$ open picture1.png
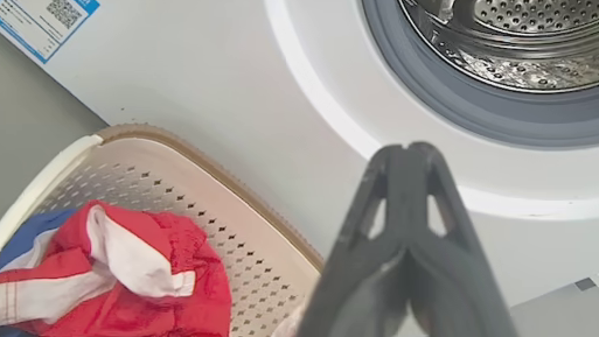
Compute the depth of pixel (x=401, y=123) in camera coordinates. Approx. 22 inches
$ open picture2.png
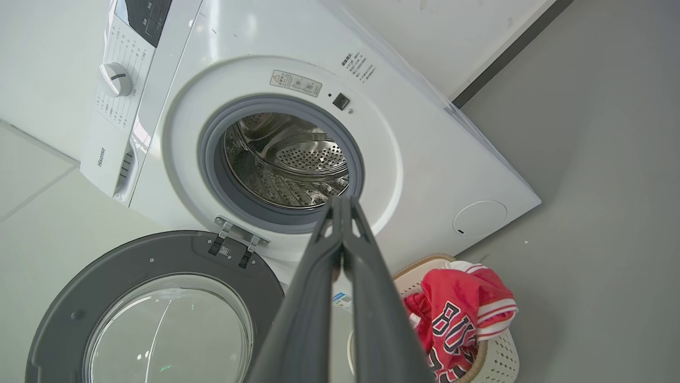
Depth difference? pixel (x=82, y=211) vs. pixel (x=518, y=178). Approx. 25 inches
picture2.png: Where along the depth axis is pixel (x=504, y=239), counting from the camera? Approx. 23 inches
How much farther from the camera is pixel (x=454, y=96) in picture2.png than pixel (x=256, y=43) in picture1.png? 19 inches
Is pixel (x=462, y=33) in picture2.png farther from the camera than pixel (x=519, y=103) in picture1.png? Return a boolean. True
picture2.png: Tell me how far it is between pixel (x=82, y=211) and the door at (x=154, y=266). Approx. 39 inches
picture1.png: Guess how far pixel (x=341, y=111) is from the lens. Approx. 22 inches
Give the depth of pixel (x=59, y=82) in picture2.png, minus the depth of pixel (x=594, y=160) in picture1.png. 20 inches
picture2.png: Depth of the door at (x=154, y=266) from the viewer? Approx. 21 inches
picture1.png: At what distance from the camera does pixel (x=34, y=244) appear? Approx. 19 inches
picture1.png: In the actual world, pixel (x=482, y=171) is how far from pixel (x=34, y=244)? Approx. 15 inches
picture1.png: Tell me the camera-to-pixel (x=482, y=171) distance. Approx. 22 inches
